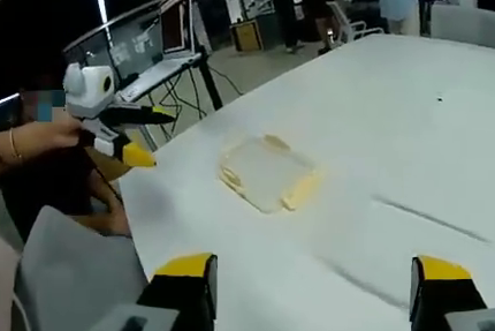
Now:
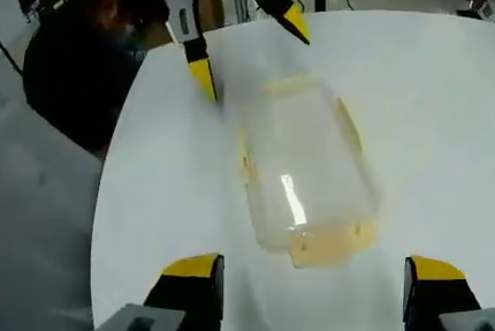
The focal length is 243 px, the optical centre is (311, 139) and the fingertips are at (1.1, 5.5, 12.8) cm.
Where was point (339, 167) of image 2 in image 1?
[284, 163]
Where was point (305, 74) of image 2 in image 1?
[241, 139]
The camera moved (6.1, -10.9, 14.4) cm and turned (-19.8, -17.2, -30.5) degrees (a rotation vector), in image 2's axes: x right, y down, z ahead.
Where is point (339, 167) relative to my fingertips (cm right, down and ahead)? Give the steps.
In image 1: (284, 163)
Lens distortion: small
With the camera's turn undone = (284, 163) rotated by (19.8, 17.2, 30.5) degrees = (369, 83)
Parallax in y = 83 - 167 = -84 px
Pixels from centre = 83 - 139 = -56 px
Depth = (focal length × move down - pixels from centre × move ahead) / parallax = (243 × (-10.9) - (-56) × 14.4) / (-84) = (-2648.7 - (-806.4)) / (-84) = -1842.3 / (-84) = 21.9 cm
Right of the camera = (x - centre x) × depth / focal length = (339 - 311) × 21.9 / 243 = 2.5 cm
Down from the camera = (y - centre y) × depth / focal length = (167 - 139) × 21.9 / 243 = 2.5 cm
Offset = (right, down, depth) - fingertips = (2.5, 2.5, 21.9) - (1.1, 5.5, 12.8) = (1.4, -3.0, 9.1) cm
Would closing now pinch that exact spot? no
